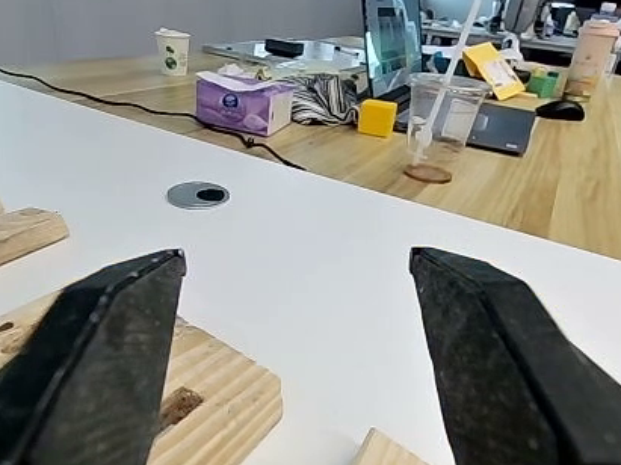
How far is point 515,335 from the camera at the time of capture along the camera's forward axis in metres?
0.064

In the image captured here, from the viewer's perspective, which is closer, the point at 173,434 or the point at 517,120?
the point at 173,434

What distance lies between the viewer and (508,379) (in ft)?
0.204

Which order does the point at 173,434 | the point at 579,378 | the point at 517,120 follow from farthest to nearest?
the point at 517,120
the point at 173,434
the point at 579,378

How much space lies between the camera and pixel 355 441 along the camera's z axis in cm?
21.1

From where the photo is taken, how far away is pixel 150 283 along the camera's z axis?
0.083 metres

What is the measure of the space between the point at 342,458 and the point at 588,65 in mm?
1282

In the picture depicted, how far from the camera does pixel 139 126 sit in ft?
1.994

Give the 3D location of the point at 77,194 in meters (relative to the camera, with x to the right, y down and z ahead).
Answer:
(-0.214, -0.036, 0.415)

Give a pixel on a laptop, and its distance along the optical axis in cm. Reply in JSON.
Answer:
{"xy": [392, 14], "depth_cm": 89.2}

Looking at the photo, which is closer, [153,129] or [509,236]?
[509,236]

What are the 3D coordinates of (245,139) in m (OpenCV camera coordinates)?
(-0.094, -0.134, 0.663)

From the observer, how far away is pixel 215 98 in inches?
27.41

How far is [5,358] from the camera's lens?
19.9 cm

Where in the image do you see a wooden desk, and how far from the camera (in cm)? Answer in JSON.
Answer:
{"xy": [585, 172], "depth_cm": 64.4}

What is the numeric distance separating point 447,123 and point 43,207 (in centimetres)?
44.3

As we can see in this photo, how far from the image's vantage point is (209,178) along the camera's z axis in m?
0.473

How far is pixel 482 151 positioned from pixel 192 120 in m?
0.452

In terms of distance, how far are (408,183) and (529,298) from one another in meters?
0.498
